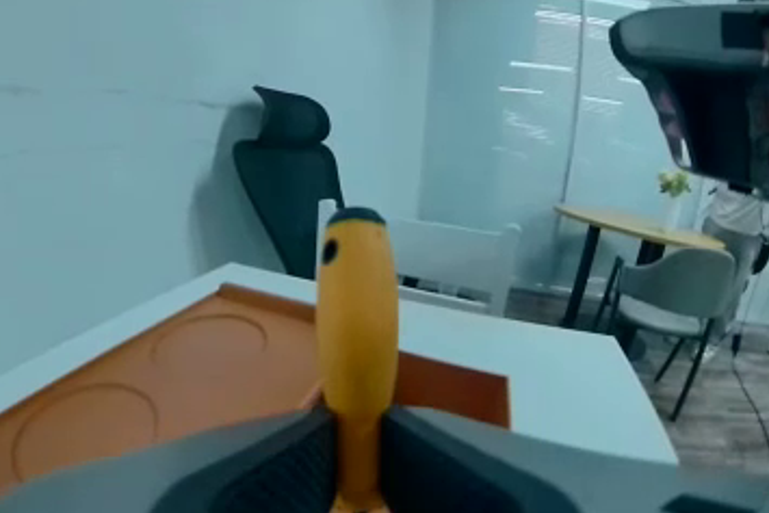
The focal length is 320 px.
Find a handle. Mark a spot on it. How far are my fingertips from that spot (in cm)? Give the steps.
Where the fingertips would meet: at (380, 397), depth ≈ 11.0 cm
Handle: at (358, 312), depth ≈ 10.3 cm
Forward = object depth - fingertip depth = 10.3 - 11.0 = -0.7 cm
Right of the fingertips ≈ -0.8 cm
Down from the fingertips ≈ -3.3 cm
Total distance = √(forward² + right² + down²) = √((-0.7)² + (-0.8)² + (-3.3)²) = 3.5 cm
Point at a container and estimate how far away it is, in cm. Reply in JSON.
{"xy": [137, 399], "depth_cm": 15.5}
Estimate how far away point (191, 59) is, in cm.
66.6
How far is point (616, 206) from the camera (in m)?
2.014
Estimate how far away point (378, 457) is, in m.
0.098
